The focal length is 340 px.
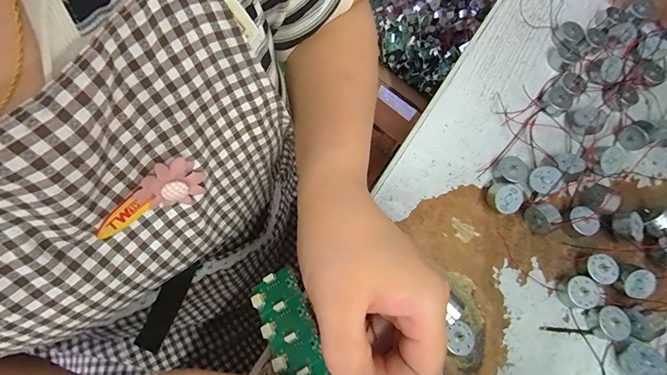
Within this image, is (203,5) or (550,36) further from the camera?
(550,36)

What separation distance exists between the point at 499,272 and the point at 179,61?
0.261 m

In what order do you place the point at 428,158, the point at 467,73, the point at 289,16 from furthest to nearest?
the point at 467,73, the point at 428,158, the point at 289,16

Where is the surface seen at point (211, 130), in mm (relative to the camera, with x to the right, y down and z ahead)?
(-73, -34, 204)

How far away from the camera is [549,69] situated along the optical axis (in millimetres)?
333

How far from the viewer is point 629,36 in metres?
0.334

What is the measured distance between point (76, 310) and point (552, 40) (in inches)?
17.94

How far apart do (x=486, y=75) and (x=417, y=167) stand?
12.4 cm

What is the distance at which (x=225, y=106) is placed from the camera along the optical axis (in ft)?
0.666

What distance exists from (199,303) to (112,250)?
0.607ft

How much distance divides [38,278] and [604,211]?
1.265 feet

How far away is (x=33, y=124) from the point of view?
0.431 ft

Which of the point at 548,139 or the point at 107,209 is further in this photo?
the point at 548,139

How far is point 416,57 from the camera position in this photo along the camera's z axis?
0.524 metres

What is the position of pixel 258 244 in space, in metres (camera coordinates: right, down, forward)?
(-0.080, 0.061, 0.362)

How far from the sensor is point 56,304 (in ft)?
0.607

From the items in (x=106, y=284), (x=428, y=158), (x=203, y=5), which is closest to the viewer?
(x=203, y=5)

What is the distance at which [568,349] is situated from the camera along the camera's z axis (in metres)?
0.249

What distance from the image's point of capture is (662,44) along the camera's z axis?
0.331 meters

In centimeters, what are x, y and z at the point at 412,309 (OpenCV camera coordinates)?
(3.6, 5.6, 15.7)

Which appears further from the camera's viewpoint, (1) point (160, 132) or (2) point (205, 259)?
(2) point (205, 259)

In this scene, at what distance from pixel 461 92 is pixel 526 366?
0.232 meters

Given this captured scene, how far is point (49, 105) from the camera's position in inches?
5.21
